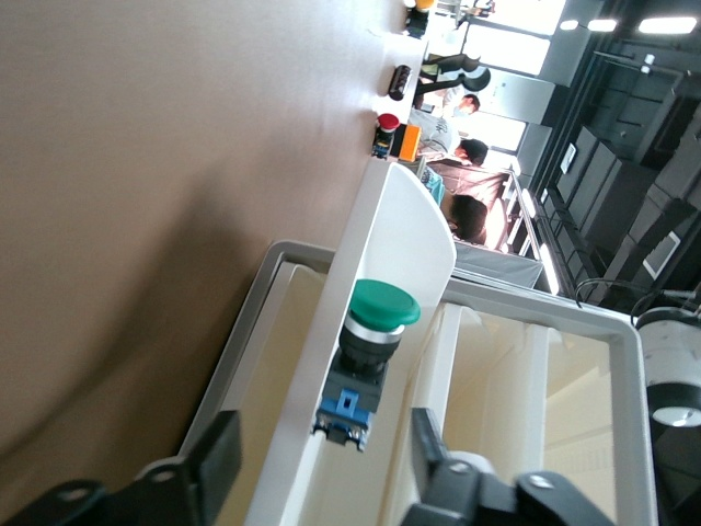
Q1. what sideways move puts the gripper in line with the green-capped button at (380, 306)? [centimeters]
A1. right by 2 cm

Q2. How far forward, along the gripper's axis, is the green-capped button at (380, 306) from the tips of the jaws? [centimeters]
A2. 4 cm

